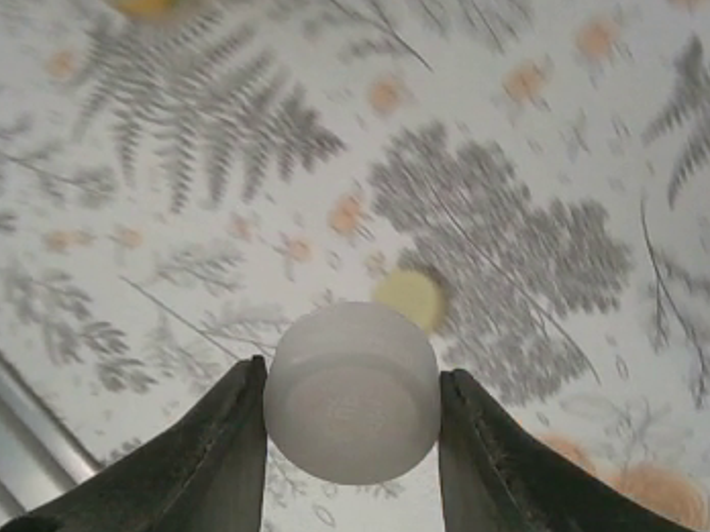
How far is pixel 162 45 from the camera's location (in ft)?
1.340

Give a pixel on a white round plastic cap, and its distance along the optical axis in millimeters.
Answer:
(351, 384), 133 millimeters

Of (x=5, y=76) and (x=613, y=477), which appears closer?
(x=613, y=477)

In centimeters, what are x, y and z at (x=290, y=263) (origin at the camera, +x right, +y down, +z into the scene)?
(-2.9, -0.1, 36.7)

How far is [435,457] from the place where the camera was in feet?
1.091

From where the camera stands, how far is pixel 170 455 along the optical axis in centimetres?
9.7

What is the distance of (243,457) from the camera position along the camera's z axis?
0.112 meters

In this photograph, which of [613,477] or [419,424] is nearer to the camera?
[419,424]

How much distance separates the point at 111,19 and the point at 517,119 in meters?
0.220

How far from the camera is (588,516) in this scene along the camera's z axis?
7.8 cm

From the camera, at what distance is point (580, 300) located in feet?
1.072

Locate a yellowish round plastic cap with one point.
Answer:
(409,296)

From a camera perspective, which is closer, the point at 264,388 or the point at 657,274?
the point at 264,388

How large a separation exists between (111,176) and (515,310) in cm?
21.1

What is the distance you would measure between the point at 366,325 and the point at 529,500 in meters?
0.058

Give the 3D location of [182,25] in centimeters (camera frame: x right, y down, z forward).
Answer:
(-8.7, -12.1, 40.7)

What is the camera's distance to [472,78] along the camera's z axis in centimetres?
35.7

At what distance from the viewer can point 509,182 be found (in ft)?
1.128

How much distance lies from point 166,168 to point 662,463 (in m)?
0.261
